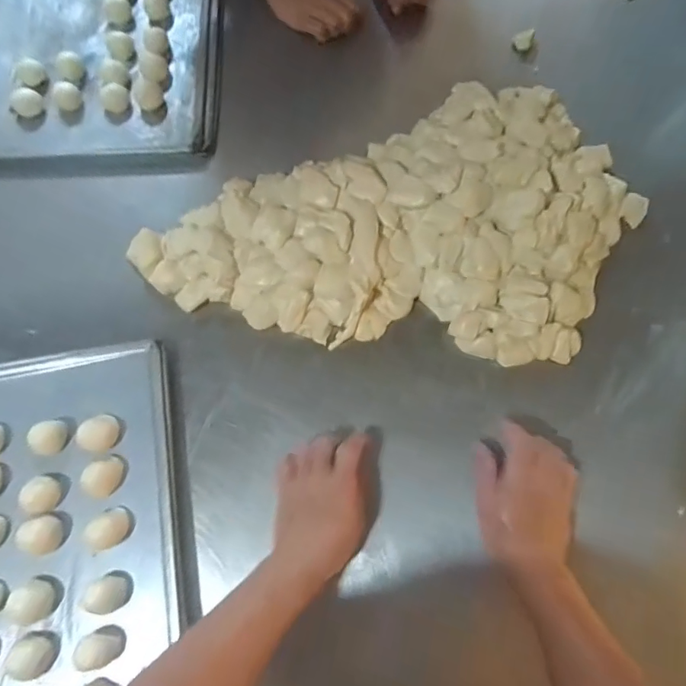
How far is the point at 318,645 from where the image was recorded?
500 mm

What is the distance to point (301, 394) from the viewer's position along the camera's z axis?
58.8cm

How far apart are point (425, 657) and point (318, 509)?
202 millimetres

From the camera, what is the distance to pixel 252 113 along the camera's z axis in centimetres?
69.5

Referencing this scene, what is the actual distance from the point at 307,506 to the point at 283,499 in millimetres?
49

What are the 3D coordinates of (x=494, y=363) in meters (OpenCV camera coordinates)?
(0.178, 0.025, 0.578)

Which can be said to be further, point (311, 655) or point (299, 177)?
point (299, 177)

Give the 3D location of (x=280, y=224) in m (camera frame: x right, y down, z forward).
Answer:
(-0.074, -0.141, 0.582)

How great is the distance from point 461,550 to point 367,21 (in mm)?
759

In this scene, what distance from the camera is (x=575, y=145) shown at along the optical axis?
0.650 meters

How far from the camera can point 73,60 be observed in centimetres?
69.3

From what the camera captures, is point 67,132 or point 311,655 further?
point 67,132

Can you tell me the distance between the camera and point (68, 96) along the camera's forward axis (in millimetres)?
677

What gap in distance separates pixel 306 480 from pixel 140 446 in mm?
188

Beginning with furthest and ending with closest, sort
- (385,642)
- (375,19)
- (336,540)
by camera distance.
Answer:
(375,19), (385,642), (336,540)

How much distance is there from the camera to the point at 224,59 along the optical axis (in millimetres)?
708

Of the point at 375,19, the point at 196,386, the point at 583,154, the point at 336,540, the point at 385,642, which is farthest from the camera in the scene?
the point at 375,19

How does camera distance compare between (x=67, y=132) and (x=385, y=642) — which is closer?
(x=385, y=642)

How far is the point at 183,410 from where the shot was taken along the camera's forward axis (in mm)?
562

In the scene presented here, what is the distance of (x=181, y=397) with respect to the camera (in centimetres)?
56.7

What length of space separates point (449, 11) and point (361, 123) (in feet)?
0.718

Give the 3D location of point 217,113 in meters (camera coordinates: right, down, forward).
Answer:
(-0.174, -0.318, 0.681)

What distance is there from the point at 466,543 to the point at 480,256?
0.331m
